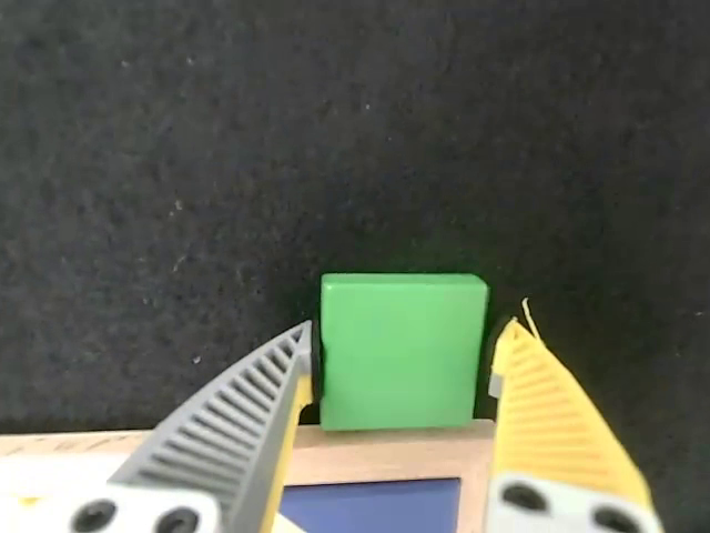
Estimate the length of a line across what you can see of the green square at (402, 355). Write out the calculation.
True size: about 3.9 cm
Edge pixels: (402, 273), (402, 429)
Apparent size = 429 - 273 = 156 px
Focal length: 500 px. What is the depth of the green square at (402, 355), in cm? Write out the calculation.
Depth = focal length * true size / apparent size = 500 * 3.9 / 156 = 12.5 cm
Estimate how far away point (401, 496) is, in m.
0.13
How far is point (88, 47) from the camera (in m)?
0.10
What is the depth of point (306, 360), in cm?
10.7
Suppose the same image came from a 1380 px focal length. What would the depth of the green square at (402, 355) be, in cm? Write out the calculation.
Depth = focal length * true size / apparent size = 1380 * 3.9 / 156 = 34.5 cm
